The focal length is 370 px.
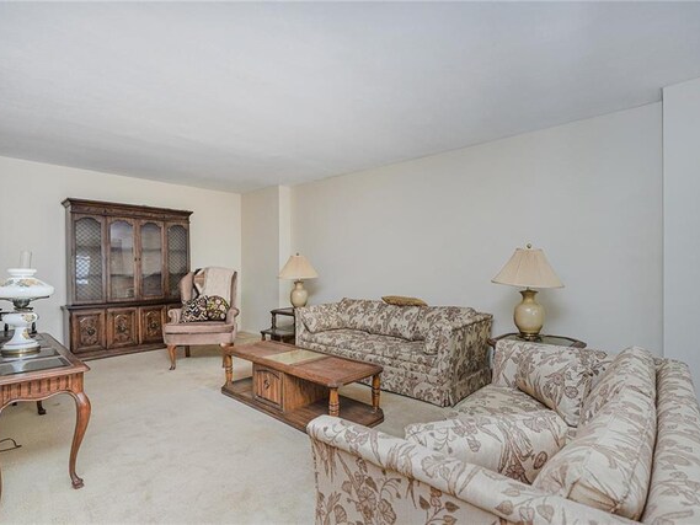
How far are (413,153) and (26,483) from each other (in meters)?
3.95

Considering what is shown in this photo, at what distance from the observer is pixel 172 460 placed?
226 cm

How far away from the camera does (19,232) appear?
445 cm

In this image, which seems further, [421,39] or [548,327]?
[548,327]

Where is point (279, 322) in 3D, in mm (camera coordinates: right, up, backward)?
(-1006, -871, -5352)

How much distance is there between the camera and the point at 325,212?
17.4ft

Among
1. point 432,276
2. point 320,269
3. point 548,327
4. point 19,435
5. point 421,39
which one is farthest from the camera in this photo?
point 320,269

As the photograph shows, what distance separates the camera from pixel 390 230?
177 inches

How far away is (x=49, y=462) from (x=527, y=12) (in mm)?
3622

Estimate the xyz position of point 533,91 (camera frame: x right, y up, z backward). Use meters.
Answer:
(1.31, 1.22, -2.59)

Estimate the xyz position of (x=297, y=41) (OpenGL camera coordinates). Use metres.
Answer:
(-0.29, 1.21, -2.02)

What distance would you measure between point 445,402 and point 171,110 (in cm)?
322

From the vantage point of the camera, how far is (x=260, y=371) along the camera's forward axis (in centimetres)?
309

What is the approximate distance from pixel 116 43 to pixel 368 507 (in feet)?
8.38

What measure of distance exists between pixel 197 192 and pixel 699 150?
19.6 ft

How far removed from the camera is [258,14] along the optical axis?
1.81 m

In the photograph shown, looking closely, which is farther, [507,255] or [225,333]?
[225,333]

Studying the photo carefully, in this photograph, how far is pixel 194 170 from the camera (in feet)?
15.9

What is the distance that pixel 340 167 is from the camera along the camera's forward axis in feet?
15.4

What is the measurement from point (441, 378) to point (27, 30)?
11.2ft

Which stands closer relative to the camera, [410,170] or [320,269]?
[410,170]

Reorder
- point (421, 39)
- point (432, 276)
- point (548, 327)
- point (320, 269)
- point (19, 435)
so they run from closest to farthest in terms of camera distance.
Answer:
point (421, 39) < point (19, 435) < point (548, 327) < point (432, 276) < point (320, 269)

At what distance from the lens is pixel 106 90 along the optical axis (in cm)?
264
